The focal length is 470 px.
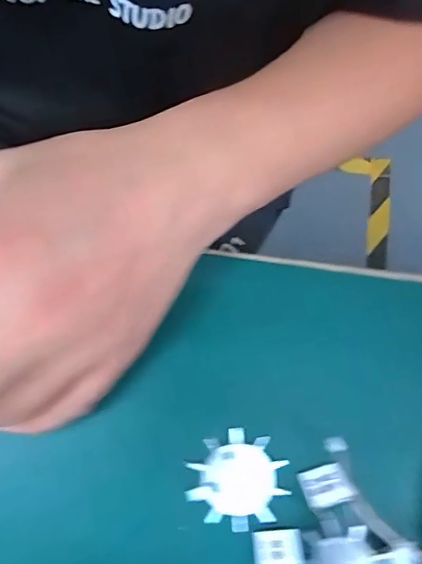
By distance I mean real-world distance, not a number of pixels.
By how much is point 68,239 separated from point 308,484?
0.15m

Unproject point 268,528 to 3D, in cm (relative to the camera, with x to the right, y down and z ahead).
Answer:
(2.5, 10.7, 20.6)

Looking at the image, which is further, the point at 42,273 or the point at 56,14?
the point at 56,14

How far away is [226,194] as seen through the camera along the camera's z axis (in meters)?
0.20

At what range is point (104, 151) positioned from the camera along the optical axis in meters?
0.18

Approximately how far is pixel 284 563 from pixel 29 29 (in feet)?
1.01

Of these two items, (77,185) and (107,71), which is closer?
(77,185)

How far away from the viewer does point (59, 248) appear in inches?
6.50

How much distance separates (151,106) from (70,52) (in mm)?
57

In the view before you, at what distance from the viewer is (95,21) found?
26.4 centimetres

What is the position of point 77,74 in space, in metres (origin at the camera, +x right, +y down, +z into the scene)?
(-0.083, -0.129, 0.291)

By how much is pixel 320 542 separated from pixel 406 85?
0.775 ft

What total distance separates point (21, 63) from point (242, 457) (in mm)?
267

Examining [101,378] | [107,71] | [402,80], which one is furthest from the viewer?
[107,71]

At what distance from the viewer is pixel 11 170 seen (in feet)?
0.60

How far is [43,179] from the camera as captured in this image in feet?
0.57

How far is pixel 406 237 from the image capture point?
439 millimetres

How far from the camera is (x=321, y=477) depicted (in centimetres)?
20.8

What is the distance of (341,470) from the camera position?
208 millimetres

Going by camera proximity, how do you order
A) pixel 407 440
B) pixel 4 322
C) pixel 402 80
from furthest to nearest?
pixel 402 80
pixel 407 440
pixel 4 322

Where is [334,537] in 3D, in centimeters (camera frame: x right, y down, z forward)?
(5.1, 10.6, 19.7)

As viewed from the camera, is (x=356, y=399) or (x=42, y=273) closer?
(x=42, y=273)

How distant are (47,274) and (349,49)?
0.640 ft
